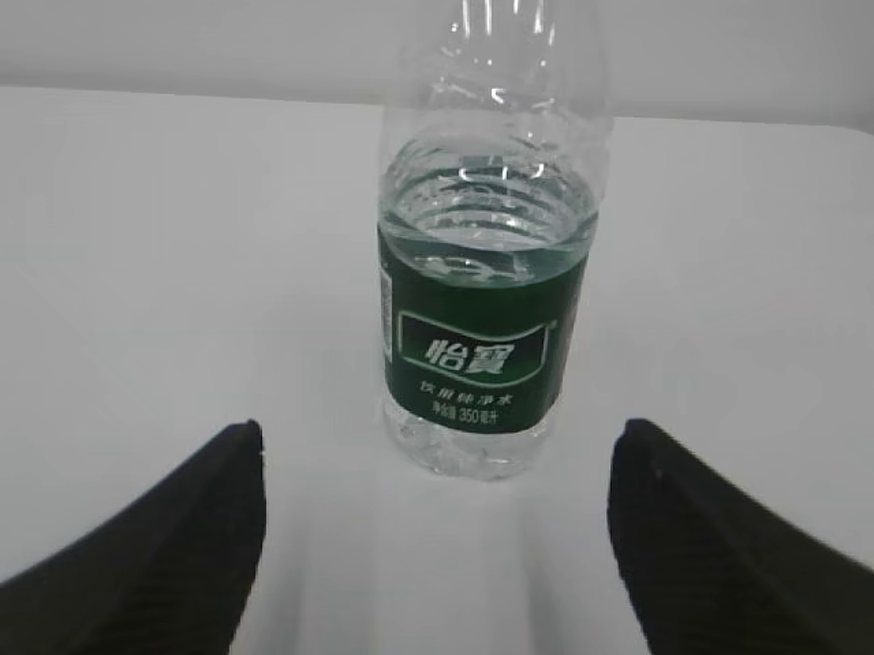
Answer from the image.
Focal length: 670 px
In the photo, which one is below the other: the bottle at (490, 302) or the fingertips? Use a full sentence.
The fingertips appear below the bottle at (490, 302) in the photo.
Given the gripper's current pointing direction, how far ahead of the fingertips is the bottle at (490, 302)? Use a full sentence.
The axial distance from the jaws to the bottle at (490, 302) is 2.1 inches.
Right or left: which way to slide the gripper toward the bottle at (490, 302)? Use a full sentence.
The lateral correction needed for the bottle at (490, 302) is to the right.
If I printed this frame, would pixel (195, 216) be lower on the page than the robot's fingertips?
No.
